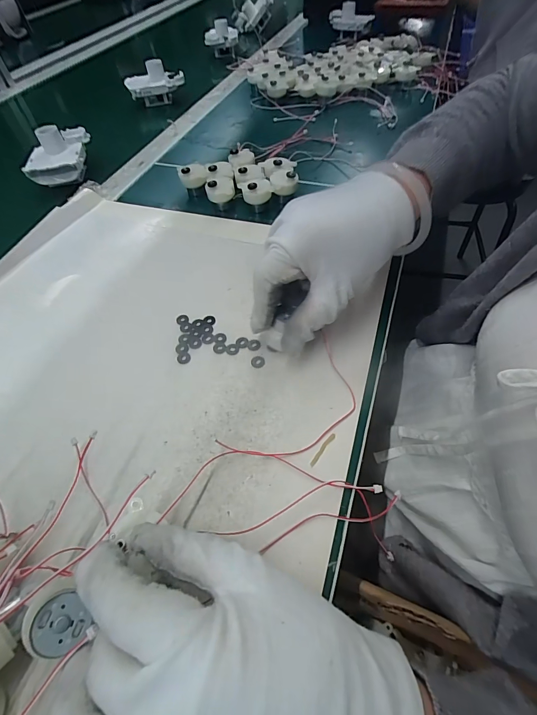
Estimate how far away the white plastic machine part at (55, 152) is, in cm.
43.7
